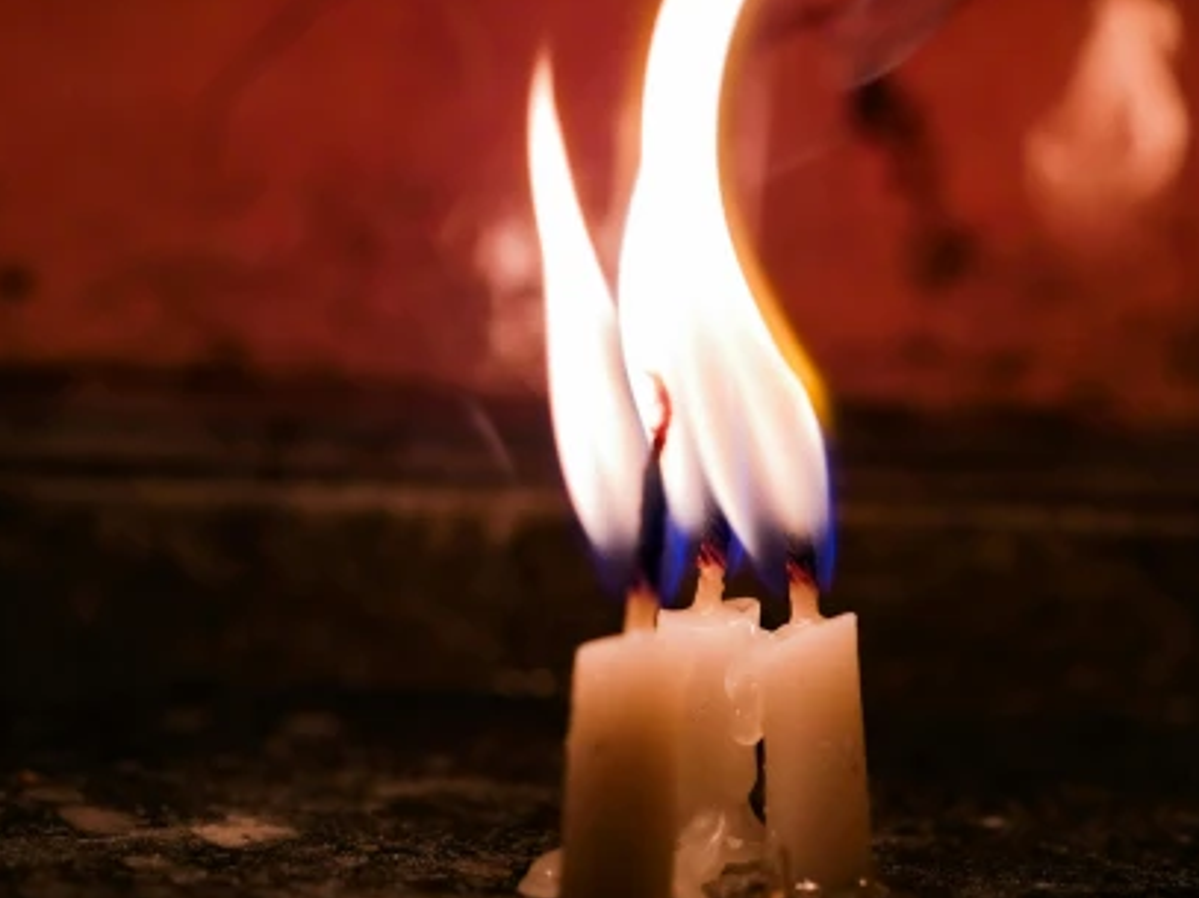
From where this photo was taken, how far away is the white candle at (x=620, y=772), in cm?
Maybe 39 cm.
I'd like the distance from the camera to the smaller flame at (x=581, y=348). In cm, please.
44 cm.
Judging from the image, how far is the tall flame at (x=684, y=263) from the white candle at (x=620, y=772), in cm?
Estimated: 7 cm.
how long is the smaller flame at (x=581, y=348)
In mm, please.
65 mm end to end.
